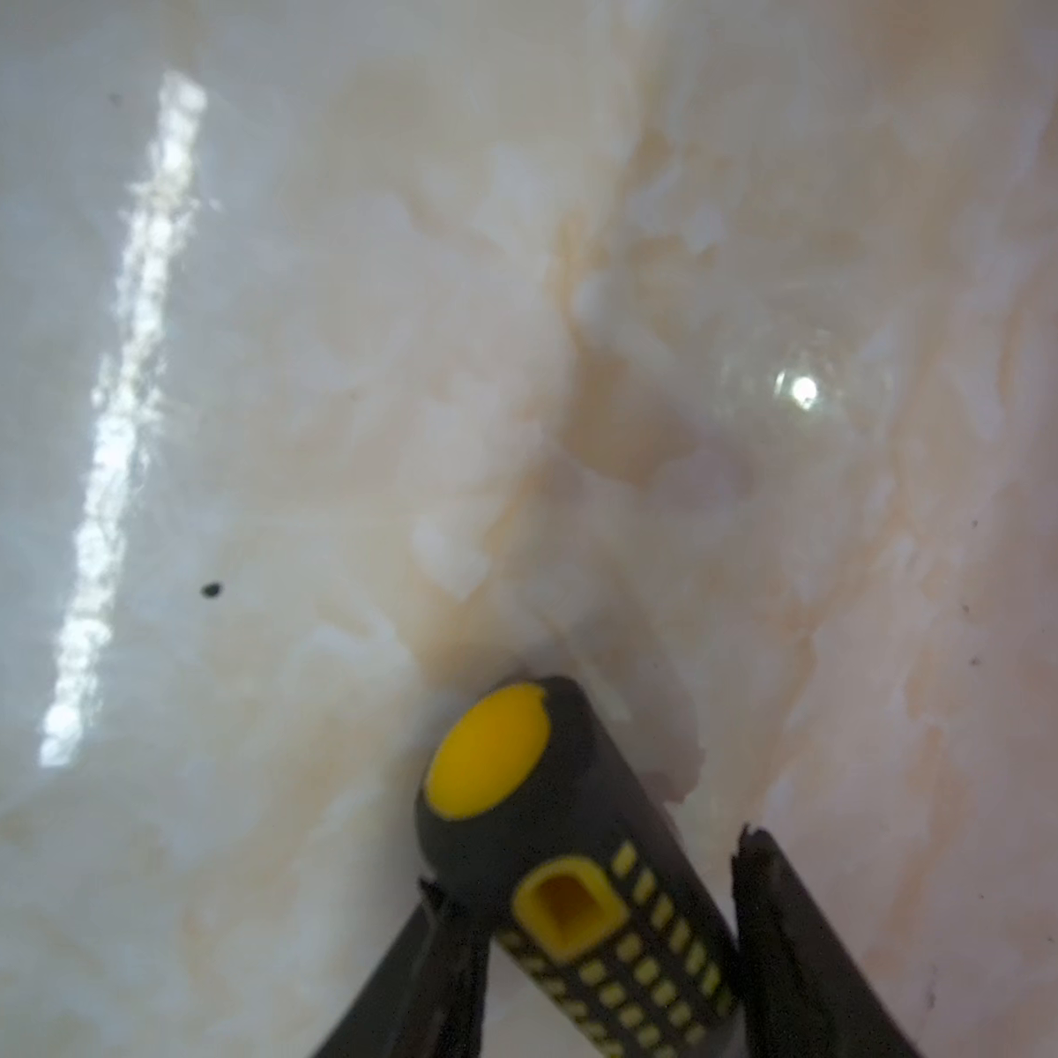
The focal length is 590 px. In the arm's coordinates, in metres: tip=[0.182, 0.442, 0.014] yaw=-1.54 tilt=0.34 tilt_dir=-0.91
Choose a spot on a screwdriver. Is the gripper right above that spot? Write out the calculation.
Screwdriver: pixel (569, 826)
Where the gripper would land: (599, 869)
Gap right in the picture ≈ -0.009 m
Gap up in the picture ≈ 0.025 m
Picture right, in the arm's axes = (cos(yaw), sin(yaw)) = (cos(-1.54), sin(-1.54)) = (0.031, -1.000)
Picture up, in the arm's axes = (-sin(yaw), cos(yaw)) = (1.000, 0.031)
Move = gap right · picture right + gap up · picture up = -0.009 · (0.031, -1.000) + 0.025 · (1.000, 0.031) = (0.025, 0.010) m
Target = tip + move = (0.182, 0.442) + (0.025, 0.010) = (0.207, 0.452) m
Length of the move = √(0.025² + 0.010²) = 0.027 m
Lined up (within 0.02 m)? 0.027 ≥ 0.02, so no
